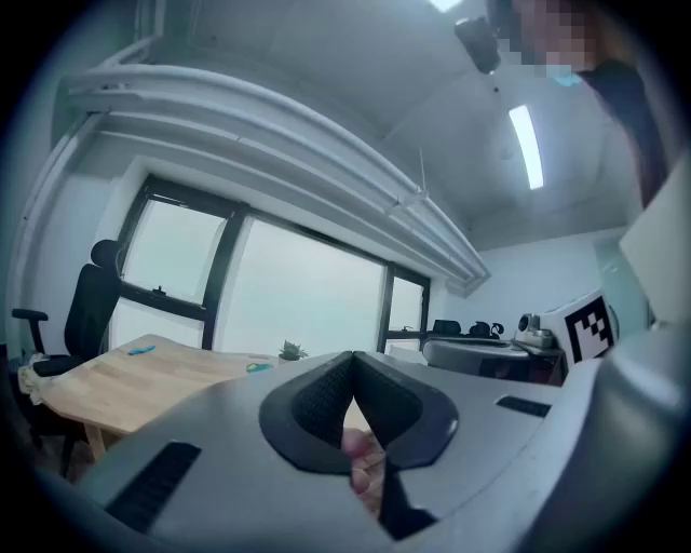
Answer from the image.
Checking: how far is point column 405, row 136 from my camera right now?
about 1.61 m
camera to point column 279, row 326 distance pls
about 1.29 m
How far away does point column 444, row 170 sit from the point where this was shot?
about 1.95 m
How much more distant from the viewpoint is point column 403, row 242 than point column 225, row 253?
about 0.72 m
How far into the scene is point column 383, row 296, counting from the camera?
about 1.89 m
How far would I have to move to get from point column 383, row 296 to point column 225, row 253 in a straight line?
about 1.64 m
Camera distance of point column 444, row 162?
about 1.83 m
